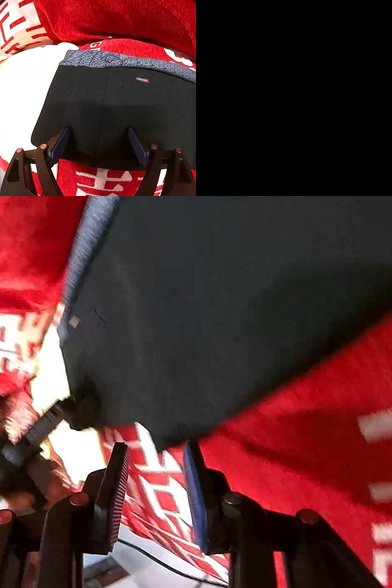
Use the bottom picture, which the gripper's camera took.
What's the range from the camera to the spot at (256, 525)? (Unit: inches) 2.7 in
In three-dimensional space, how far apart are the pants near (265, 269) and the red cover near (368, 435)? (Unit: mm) 90 mm
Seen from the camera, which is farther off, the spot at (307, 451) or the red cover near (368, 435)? The spot at (307, 451)
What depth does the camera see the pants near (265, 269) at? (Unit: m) 0.106 m
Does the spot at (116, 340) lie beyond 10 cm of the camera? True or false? True
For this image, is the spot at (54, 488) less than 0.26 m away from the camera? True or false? True
